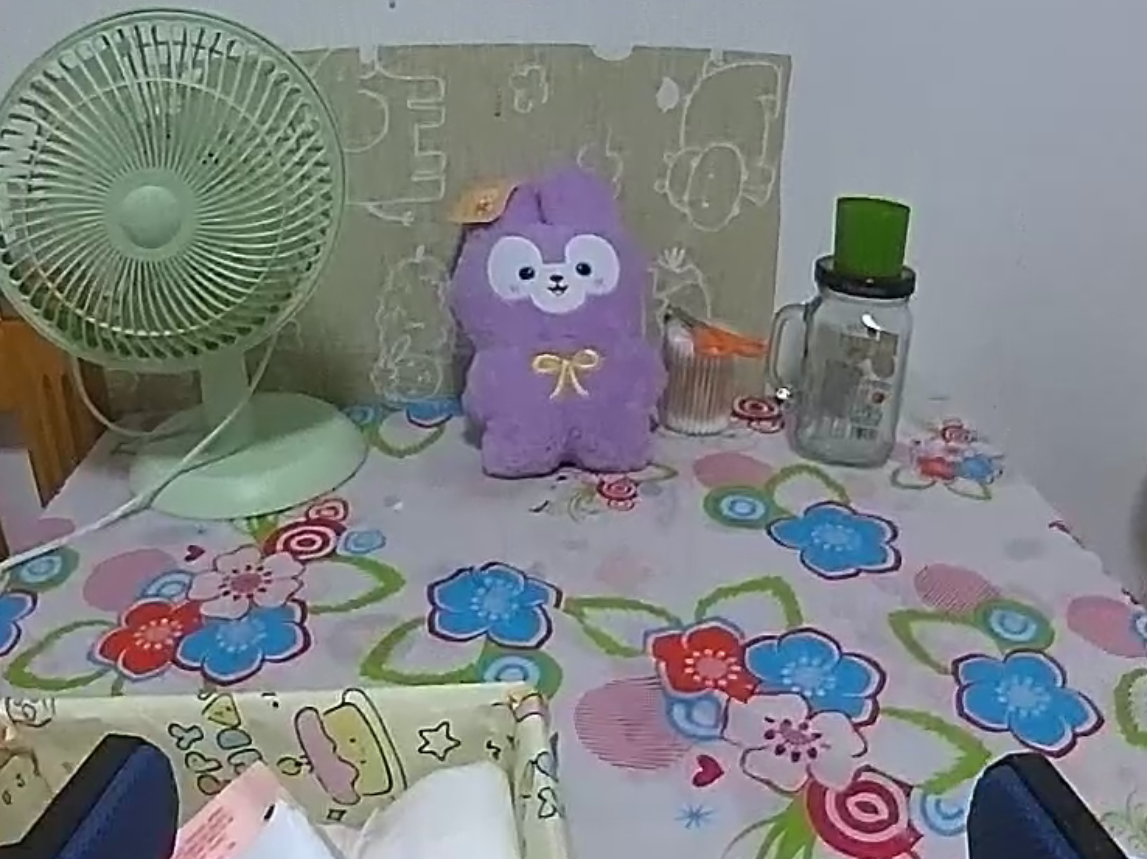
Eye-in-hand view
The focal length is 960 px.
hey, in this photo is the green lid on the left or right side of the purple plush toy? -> Right.
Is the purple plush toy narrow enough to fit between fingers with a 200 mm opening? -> Yes.
